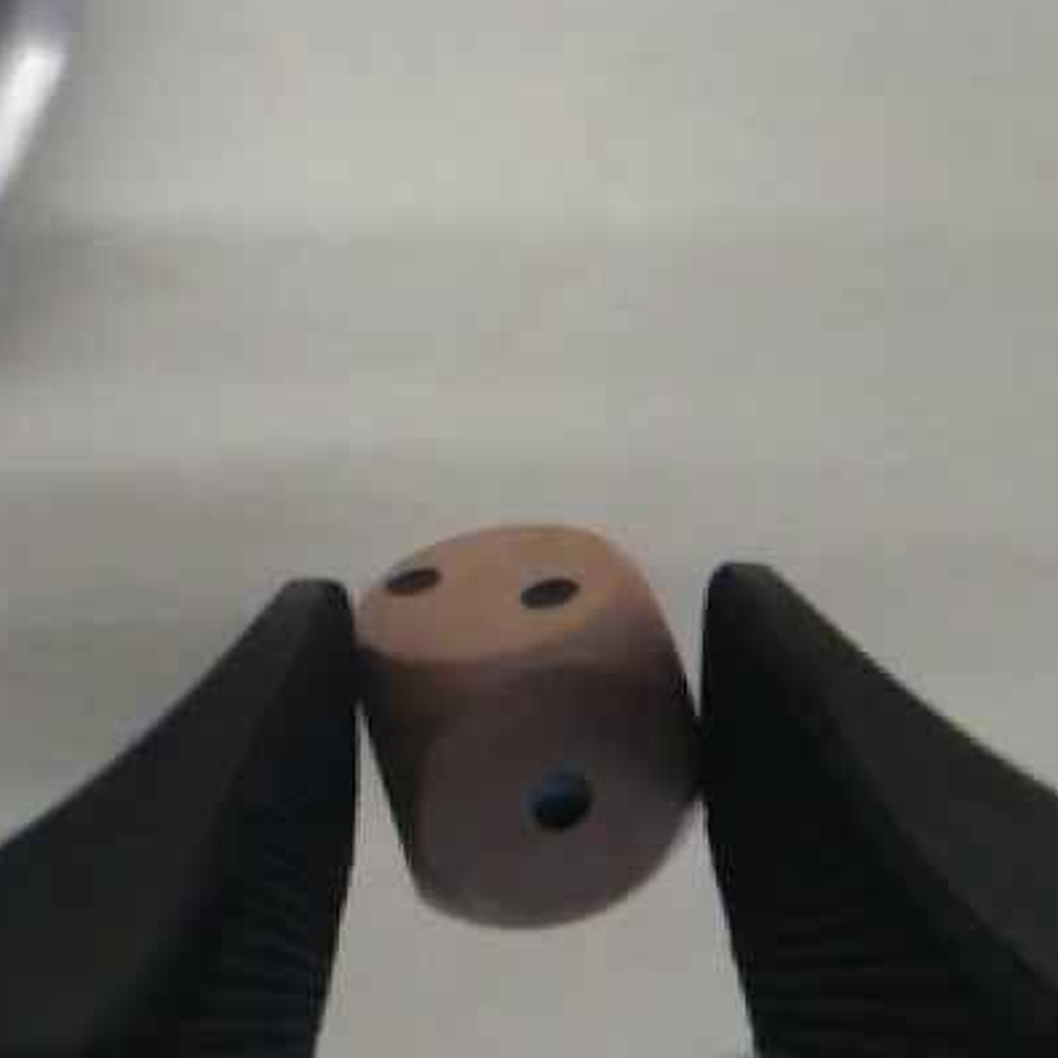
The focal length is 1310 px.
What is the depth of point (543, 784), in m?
0.113
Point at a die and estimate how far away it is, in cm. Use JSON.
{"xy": [522, 682], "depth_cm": 11.1}
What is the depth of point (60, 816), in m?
0.078
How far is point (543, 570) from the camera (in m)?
0.128
